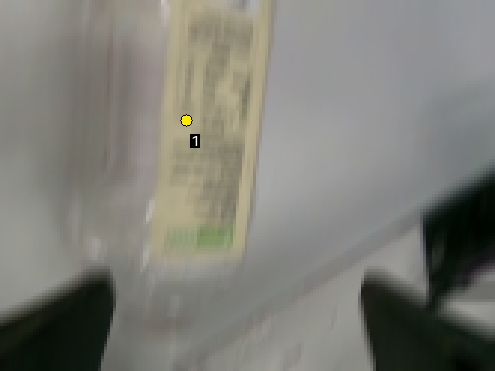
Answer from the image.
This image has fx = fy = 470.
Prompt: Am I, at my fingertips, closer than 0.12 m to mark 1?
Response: yes

